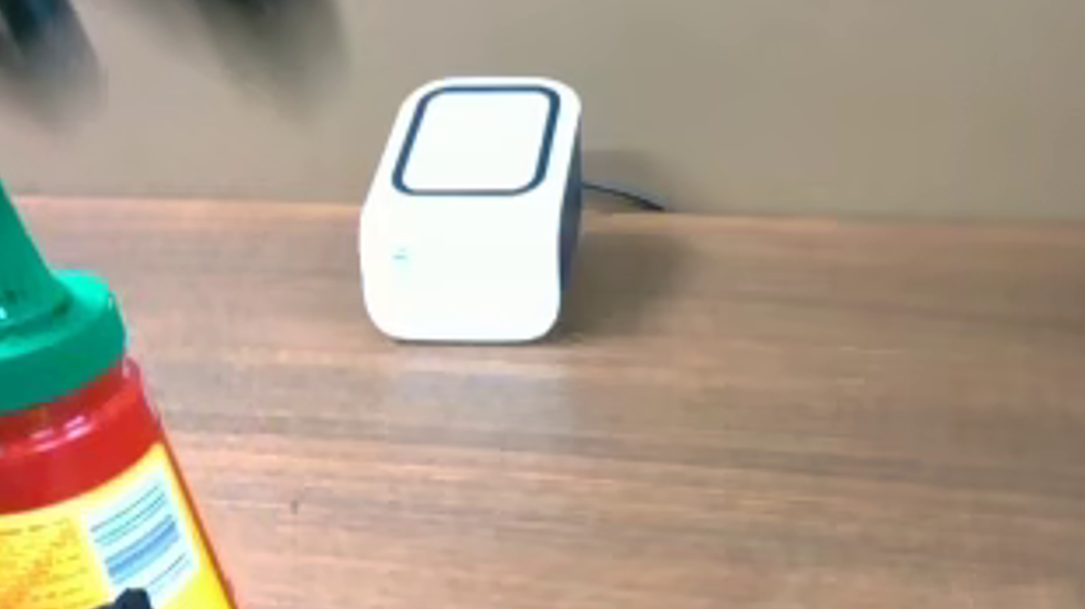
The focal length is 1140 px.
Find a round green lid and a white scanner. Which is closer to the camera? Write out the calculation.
Round green lid: pixel (12, 337), depth ≈ 22.0 cm
White scanner: pixel (481, 176), depth ≈ 51.9 cm
Compare the depths: 22.0 < 51.9
Closer: round green lid
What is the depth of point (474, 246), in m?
0.497
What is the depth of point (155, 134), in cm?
66.4
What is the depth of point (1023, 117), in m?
0.600
